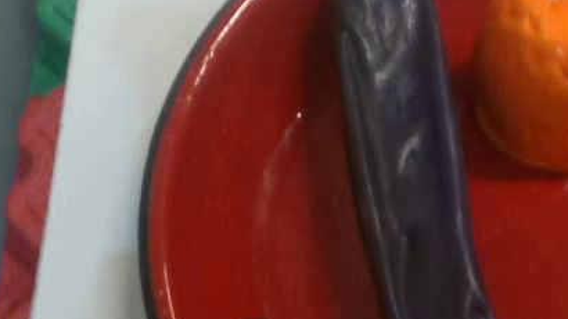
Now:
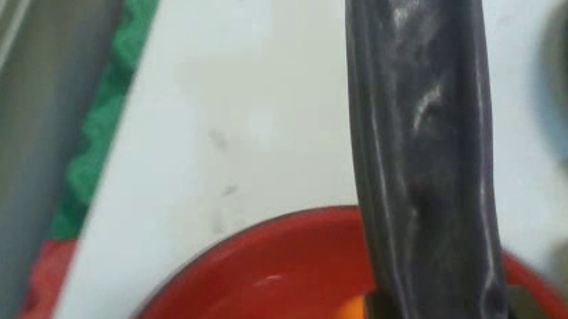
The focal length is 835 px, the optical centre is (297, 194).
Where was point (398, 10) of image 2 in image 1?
moved
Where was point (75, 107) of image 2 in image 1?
out of view
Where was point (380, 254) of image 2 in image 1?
moved
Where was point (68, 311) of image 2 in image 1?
[82, 95]
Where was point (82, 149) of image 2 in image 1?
out of view
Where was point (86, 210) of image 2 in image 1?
[71, 49]
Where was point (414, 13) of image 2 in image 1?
moved
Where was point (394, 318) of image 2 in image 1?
on the gripper
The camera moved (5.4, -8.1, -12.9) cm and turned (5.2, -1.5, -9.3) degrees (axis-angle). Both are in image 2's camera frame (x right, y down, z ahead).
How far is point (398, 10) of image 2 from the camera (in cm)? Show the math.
In image 1: it moved, so can't triangulate
Estimated depth ≈ 17.9 cm
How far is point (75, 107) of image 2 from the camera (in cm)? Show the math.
In image 1: out of view, so can't triangulate
Estimated depth ≈ 84.0 cm
